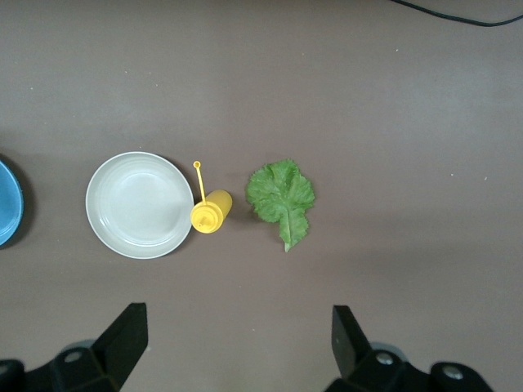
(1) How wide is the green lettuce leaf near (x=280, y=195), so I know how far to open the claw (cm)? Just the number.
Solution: 10.9
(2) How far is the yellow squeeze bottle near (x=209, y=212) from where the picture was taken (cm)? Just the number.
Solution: 44.3
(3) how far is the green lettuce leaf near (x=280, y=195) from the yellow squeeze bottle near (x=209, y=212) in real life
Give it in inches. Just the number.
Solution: 6.7
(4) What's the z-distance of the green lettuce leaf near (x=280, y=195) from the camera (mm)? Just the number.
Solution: 573
